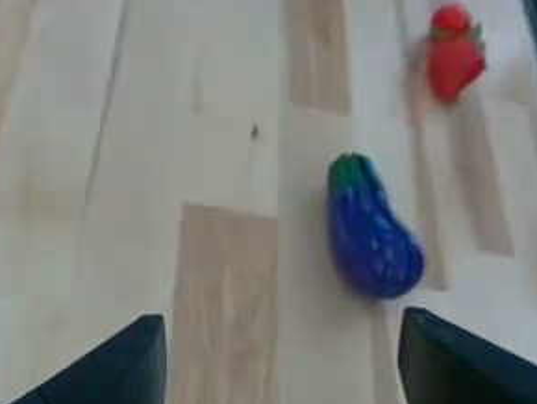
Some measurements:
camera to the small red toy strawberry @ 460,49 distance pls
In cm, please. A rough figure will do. 34 centimetres.
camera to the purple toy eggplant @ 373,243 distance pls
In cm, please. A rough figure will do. 26 centimetres.
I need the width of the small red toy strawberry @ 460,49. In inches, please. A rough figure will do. 1 inch.
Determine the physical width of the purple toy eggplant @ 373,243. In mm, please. 30 millimetres.
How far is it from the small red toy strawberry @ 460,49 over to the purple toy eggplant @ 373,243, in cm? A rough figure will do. 16 centimetres.
